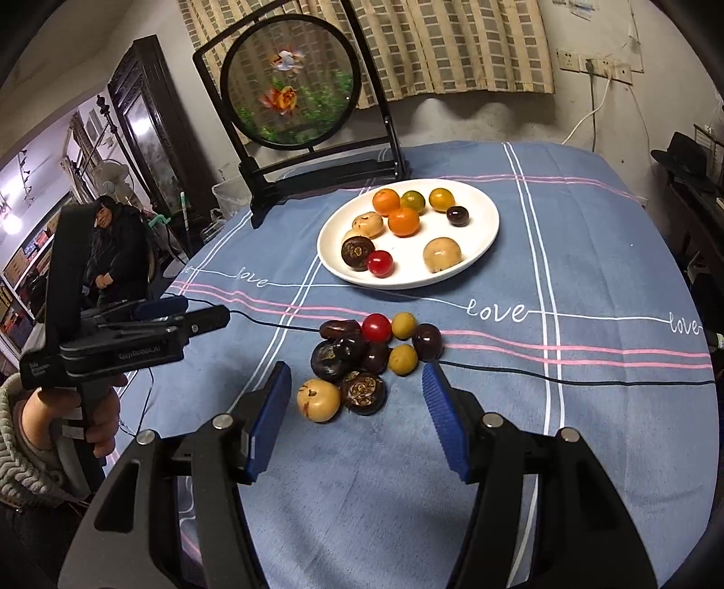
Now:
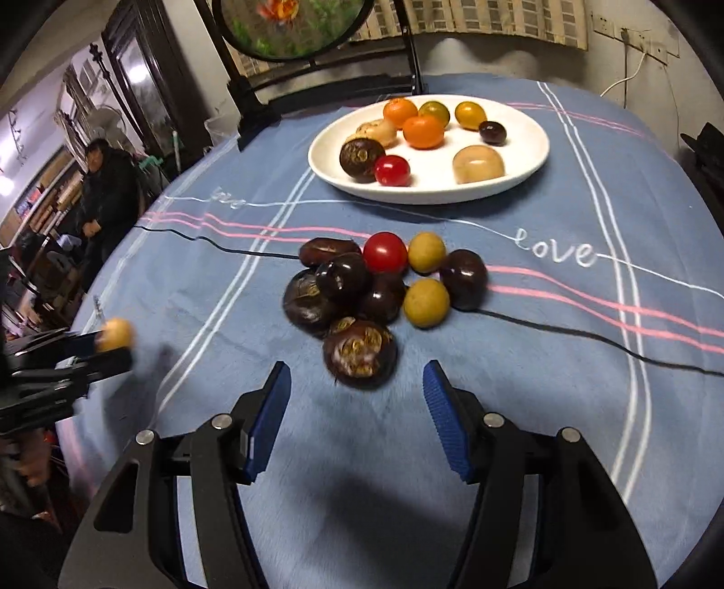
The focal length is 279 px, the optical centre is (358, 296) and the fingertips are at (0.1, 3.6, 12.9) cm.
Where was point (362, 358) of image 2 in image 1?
[364, 395]
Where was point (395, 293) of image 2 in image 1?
[383, 356]
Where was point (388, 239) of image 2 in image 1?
[378, 318]
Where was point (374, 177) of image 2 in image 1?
[367, 268]
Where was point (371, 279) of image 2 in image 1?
[368, 347]
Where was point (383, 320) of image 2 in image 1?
[376, 372]
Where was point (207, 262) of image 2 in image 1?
[243, 332]
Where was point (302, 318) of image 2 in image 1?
[325, 373]
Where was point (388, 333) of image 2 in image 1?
[379, 379]
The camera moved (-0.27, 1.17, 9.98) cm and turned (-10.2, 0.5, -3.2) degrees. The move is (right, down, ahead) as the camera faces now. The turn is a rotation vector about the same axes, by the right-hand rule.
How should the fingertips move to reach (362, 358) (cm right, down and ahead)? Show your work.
Match in image 1: (364, 395)
Lens distortion: too large to triangulate
Estimated depth ~ 14.2 cm
Right of the camera = (x - centre x) * depth / focal length = (362 - 358) * 14.2 / 279 = 0.2 cm
Down from the camera = (y - centre y) * depth / focal length = (358 - 296) * 14.2 / 279 = 3.2 cm
From the fingertips = (right, down, depth) - fingertips = (0.2, 3.2, 14.2) - (0.1, 3.6, 12.9) = (0.1, -0.4, 1.3) cm
Is that point where the fingertips would close? maybe
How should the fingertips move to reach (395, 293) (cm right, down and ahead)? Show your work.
Match in image 1: (383, 356)
Lens distortion: small
Without the rotation = (383, 356) rotated by (10.2, -0.5, 3.2) degrees = (378, 307)
Shift in x = 378 - 395 = -17 px
Pixels from centre = 378 - 358 = 20 px
Depth = (focal length * move right - pixels from centre * move ahead) / shift = (279 * (-0.27) - 20 * 9.98) / (-17) = (-75.33 - 199.6) / (-17) = -274.93 / (-17) = 16.2 cm
Right of the camera = (x - centre x) * depth / focal length = (395 - 358) * 16.2 / 279 = 2.1 cm
Down from the camera = (y - centre y) * depth / focal length = (293 - 296) * 16.2 / 279 = -0.2 cm
From the fingertips = (right, down, depth) - fingertips = (2.1, -0.2, 16.2) - (0.1, 3.6, 12.9) = (2.0, -3.8, 3.3) cm
Is that point where the fingertips would close? no
